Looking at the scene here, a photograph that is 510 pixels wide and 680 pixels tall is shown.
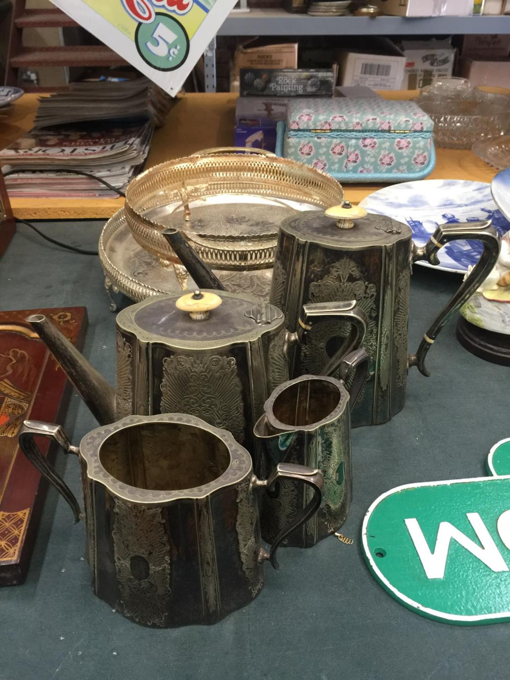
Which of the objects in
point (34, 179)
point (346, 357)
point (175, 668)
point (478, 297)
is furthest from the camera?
point (34, 179)

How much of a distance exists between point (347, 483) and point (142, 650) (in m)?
0.22

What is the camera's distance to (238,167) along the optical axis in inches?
39.6

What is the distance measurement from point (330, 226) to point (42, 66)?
1117 millimetres

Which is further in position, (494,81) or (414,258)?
(494,81)

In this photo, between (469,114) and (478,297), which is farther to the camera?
(469,114)

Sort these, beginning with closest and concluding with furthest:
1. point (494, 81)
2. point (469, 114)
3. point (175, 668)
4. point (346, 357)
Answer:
1. point (175, 668)
2. point (346, 357)
3. point (469, 114)
4. point (494, 81)

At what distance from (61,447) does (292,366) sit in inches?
10.0

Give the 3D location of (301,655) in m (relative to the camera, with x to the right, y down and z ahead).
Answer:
(0.04, 0.25, 0.47)

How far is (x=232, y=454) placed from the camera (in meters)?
0.44

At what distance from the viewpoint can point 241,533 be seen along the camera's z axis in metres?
0.44

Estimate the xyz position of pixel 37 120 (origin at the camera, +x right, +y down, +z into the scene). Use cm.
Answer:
(-48, -48, 133)

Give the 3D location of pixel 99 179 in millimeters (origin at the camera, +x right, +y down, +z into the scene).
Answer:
(-306, -317, 1188)

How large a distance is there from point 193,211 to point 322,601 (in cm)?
65

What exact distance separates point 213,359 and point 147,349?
0.05 m

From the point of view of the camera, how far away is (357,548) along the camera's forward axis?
550 millimetres

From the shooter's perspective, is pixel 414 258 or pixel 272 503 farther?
pixel 414 258

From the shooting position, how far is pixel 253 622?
0.49 m

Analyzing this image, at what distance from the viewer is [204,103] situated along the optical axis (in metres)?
1.75

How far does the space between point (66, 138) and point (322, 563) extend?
3.53 feet

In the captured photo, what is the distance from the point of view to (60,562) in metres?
0.54

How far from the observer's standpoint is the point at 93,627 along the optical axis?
48 centimetres

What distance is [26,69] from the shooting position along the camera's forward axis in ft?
6.62
